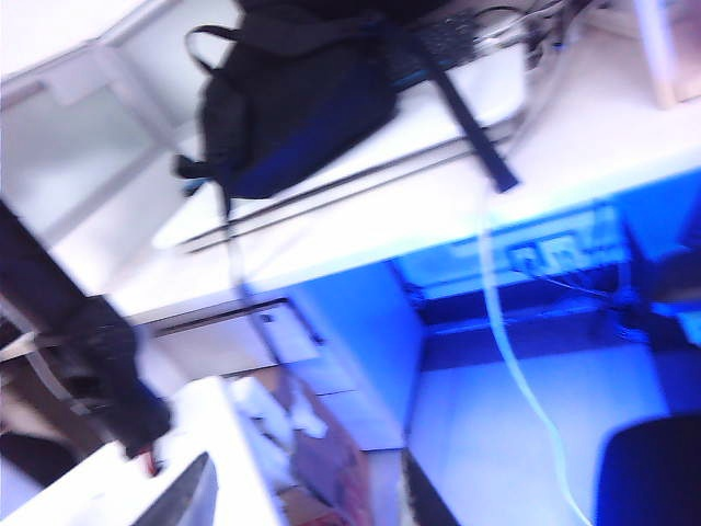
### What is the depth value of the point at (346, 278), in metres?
Around 1.219 metres.

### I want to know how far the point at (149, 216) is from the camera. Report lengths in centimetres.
Around 126.8 centimetres.

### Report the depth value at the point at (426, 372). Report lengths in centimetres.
Around 147.3 centimetres.

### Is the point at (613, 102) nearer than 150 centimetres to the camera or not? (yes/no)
Yes.

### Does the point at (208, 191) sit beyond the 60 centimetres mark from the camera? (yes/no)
Yes.

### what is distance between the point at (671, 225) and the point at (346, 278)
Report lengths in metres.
Around 0.680 metres.

